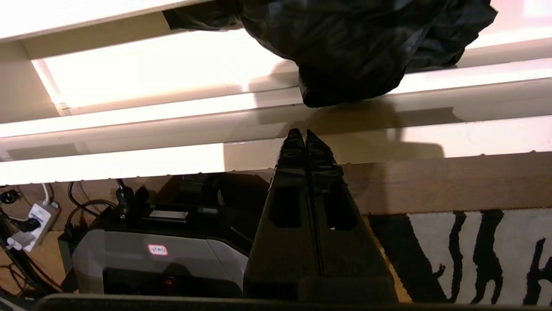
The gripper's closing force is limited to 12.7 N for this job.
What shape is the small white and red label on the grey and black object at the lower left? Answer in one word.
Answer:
Rectangular
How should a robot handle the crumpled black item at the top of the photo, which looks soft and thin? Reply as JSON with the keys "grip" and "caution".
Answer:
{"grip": "pinch a loose fold gently", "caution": "lift slowly so it does not snag or tear"}
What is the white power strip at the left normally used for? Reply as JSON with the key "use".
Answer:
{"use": "supplying electricity to several plugged-in devices"}
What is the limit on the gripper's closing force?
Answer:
The gripper's closing force is limited to 12.7 N.
Less than 260mm from the camera: is that where the patterned rug @ x=474, y=255 is? (Y/N)
Answer:
N
What is the true 3D distance from pixel x=490, y=242 to the patterned rug @ x=474, y=255?
Answer:
Approximately 45mm
